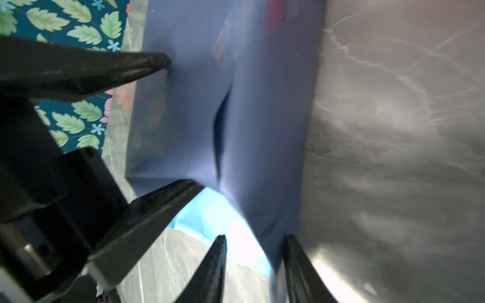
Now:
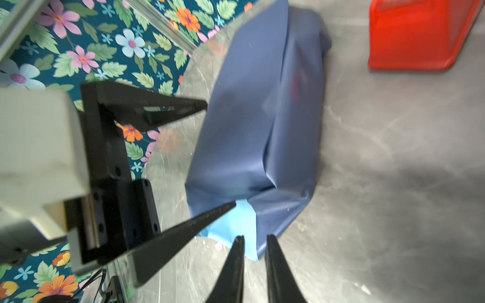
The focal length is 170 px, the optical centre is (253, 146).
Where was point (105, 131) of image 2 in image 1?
moved
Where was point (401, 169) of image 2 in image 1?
[443, 127]
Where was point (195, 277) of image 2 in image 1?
[171, 253]
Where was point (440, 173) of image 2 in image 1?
out of view
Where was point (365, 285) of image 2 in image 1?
[370, 284]
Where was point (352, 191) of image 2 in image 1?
[360, 159]
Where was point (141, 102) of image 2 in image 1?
moved
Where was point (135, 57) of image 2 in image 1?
out of view
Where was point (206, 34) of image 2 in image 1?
out of view
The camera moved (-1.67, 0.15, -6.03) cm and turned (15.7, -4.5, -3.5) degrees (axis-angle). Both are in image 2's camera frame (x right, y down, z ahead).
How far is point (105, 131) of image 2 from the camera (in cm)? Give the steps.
Same point in image 1: it moved, so can't triangulate
Depth by eye ≈ 12.4 cm
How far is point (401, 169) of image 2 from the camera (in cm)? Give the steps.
Same point in image 1: (443, 127)
Lens distortion: small
With the camera's turn undone = (443, 127) rotated by (-15.7, 4.5, 3.5) degrees = (479, 188)
Shift in x = 479 - 401 = 78 px
Pixels from centre = 479 - 253 = 226 px
Depth = (focal length · move right - pixels from centre · move ahead) / shift = (170 · (-1.67) - 226 · (-6.03)) / 78 = (-283.9 - (-1362.78)) / 78 = 1078.88 / 78 = 13.8 cm
